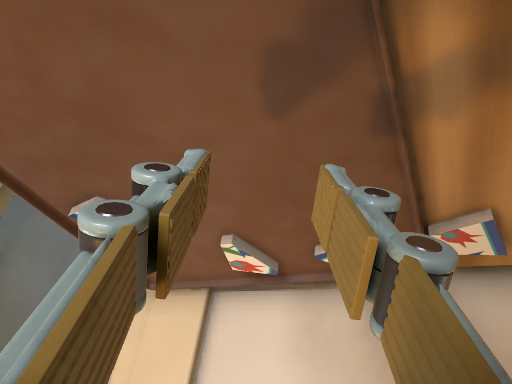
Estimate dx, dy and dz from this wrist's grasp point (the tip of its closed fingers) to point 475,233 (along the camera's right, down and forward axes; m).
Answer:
(0.185, 0.031, 0.151)

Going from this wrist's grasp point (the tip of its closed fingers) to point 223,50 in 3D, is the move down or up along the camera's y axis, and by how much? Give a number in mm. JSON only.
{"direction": "up", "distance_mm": 90}

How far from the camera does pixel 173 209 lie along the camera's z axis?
0.135 meters

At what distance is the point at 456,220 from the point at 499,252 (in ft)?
0.188

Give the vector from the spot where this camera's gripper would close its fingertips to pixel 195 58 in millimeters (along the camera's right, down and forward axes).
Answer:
(-41, -88, 56)

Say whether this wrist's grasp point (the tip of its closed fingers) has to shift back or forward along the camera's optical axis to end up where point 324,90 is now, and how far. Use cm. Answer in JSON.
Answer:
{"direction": "forward", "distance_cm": 6.2}

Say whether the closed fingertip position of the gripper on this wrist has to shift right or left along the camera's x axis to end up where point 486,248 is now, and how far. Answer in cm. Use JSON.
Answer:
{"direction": "right", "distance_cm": 20.3}

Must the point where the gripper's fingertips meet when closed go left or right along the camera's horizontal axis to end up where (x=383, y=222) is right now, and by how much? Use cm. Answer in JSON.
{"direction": "right", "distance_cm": 4.3}

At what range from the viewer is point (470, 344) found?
8.4 centimetres

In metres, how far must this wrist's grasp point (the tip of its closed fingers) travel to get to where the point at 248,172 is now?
0.141

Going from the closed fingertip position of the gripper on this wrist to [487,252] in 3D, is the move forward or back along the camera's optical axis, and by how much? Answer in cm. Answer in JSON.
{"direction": "forward", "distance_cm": 17.2}

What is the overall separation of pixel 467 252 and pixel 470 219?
1.84 inches

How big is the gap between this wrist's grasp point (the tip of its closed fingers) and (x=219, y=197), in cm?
17.8

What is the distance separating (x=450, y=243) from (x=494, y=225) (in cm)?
4.2

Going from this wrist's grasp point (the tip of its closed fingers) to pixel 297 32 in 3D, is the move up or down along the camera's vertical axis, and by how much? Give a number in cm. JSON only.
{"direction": "up", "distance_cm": 9.5}

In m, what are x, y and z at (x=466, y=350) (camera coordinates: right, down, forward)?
(0.042, 0.032, 0.082)

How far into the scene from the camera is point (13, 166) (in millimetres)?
380

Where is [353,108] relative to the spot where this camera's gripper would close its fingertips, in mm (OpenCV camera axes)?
(61, -60, 71)

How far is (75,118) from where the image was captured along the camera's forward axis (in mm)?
316

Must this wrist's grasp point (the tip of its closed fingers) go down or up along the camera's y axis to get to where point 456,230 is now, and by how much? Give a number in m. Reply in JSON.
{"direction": "down", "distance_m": 0.029}
